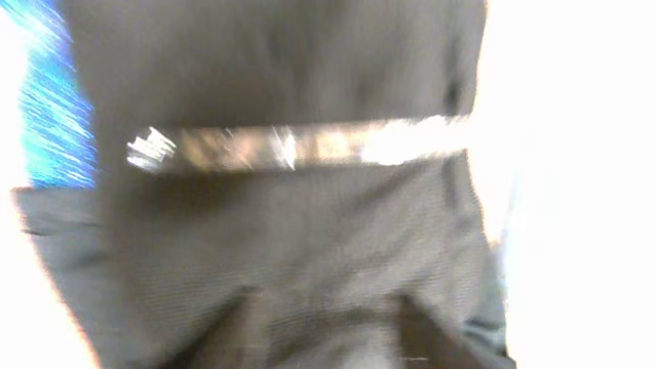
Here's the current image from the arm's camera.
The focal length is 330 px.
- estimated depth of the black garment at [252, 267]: 6.4 in
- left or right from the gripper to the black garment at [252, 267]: left
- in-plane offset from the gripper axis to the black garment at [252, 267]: 1.5 in to the left, 1.4 in down
